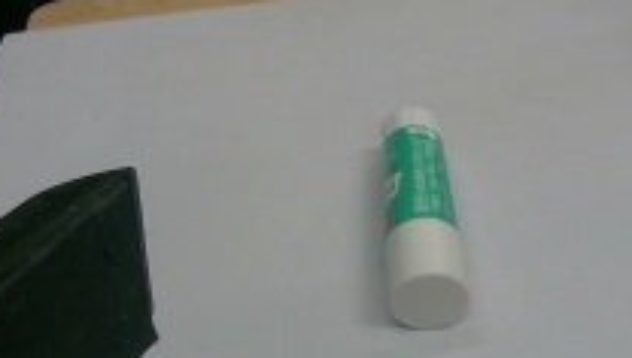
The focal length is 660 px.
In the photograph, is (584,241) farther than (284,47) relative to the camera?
No

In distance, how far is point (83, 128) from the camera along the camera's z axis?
12.73 inches

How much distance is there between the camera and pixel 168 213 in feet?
0.88

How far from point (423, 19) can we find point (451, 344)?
24.0 cm

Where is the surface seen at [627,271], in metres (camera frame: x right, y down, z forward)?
(0.110, 0.033, 0.221)

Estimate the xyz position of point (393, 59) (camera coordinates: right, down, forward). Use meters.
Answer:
(0.043, -0.065, 0.357)

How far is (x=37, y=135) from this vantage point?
1.055ft

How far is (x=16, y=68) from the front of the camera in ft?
1.23

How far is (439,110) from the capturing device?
1.028 ft

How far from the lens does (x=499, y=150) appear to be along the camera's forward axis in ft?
0.93

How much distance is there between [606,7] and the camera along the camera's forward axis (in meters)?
0.39

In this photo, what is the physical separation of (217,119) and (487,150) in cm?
12.8

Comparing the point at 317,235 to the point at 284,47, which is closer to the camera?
the point at 317,235

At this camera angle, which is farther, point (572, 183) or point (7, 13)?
point (7, 13)

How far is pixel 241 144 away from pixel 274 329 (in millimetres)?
108

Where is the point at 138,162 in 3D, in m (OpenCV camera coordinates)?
(-0.075, -0.007, 0.298)

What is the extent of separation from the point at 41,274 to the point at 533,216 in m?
0.21

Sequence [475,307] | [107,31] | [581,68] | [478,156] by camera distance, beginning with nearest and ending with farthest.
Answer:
[475,307], [478,156], [581,68], [107,31]

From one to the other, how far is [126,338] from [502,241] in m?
0.18

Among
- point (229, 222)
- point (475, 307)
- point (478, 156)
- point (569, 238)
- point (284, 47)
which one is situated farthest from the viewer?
point (284, 47)

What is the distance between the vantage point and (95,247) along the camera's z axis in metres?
0.08

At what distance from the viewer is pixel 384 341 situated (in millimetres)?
210

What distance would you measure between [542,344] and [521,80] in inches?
6.65
